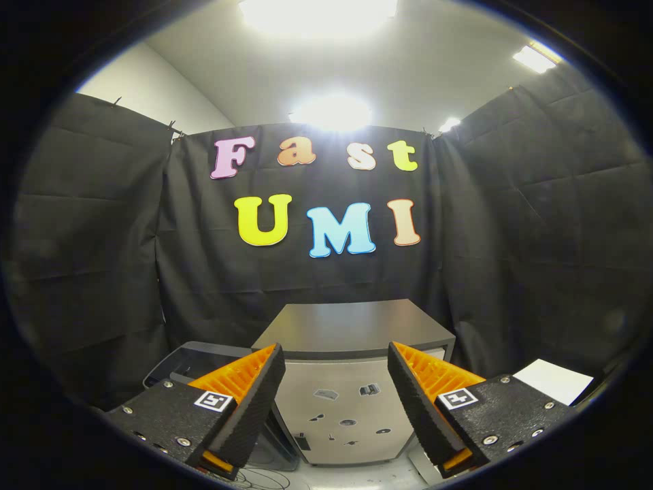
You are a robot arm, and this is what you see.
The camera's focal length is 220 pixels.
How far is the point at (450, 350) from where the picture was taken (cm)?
~33.7 cm

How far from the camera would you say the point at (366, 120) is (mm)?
~2678 mm

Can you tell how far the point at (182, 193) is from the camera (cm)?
~107.5 cm

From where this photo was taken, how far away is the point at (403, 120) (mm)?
~2615 mm

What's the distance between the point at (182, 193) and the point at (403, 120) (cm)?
~302.2 cm

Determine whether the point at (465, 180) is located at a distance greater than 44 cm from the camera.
yep

